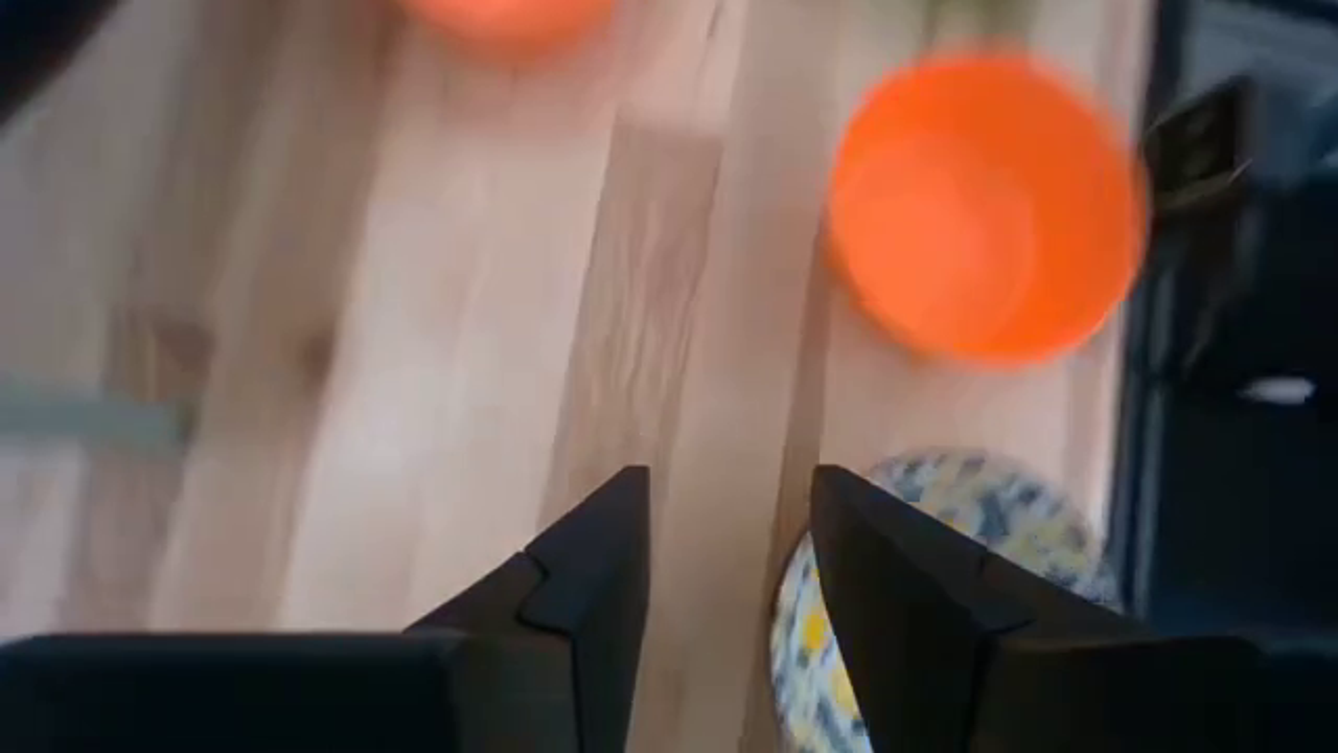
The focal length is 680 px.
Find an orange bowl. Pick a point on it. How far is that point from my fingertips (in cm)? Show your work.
Where the fingertips would meet: pixel (736, 502), depth ≈ 11.0 cm
Orange bowl: pixel (987, 191), depth ≈ 28.2 cm
Ahead = object depth − fingertip depth = 28.2 − 11.0 = 17.2 cm
Right of the fingertips ≈ 12.2 cm
Down from the fingertips ≈ -10.0 cm
Straight-line distance = √(ahead² + right² + down²) = √(17.2² + 12.2² + (-10.0)²) = 23.3 cm
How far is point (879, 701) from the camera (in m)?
0.081
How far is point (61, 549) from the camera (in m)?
0.239
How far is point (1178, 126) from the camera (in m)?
0.277
